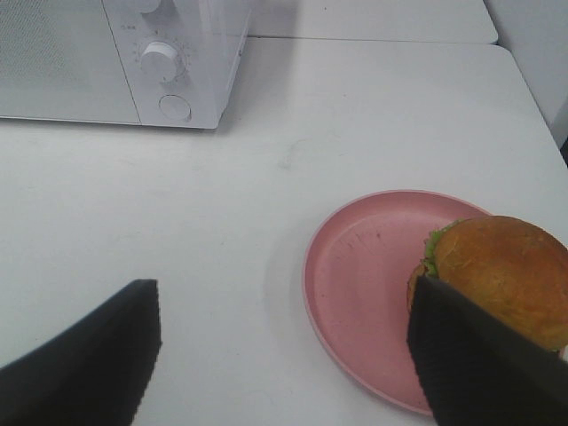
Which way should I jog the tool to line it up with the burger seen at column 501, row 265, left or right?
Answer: right
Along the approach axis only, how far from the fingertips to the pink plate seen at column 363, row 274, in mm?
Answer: about 253 millimetres
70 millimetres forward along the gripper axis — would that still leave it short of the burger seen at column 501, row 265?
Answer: yes
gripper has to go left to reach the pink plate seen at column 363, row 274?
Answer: no
